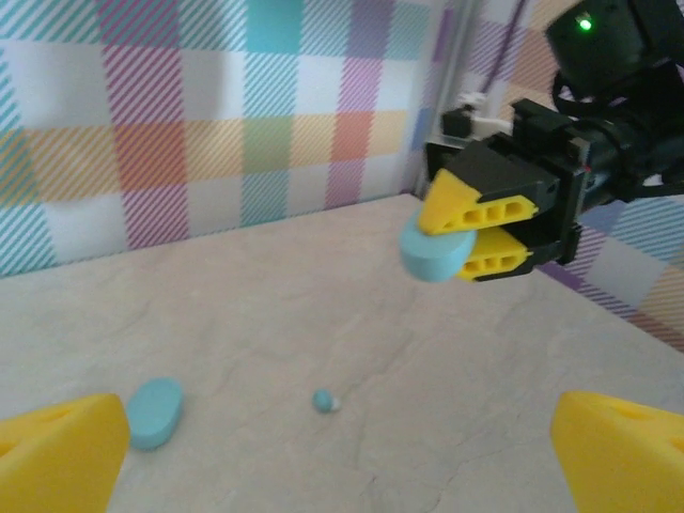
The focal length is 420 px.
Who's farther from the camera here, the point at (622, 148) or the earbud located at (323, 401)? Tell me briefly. It's the earbud located at (323, 401).
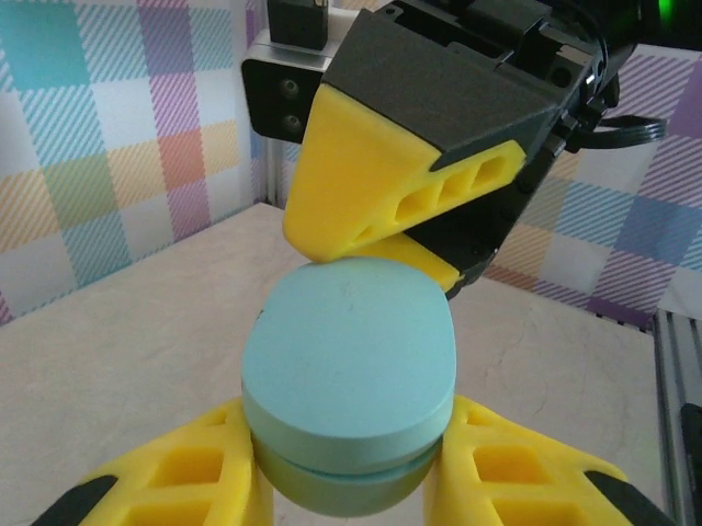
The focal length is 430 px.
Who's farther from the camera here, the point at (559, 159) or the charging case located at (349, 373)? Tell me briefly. It's the point at (559, 159).
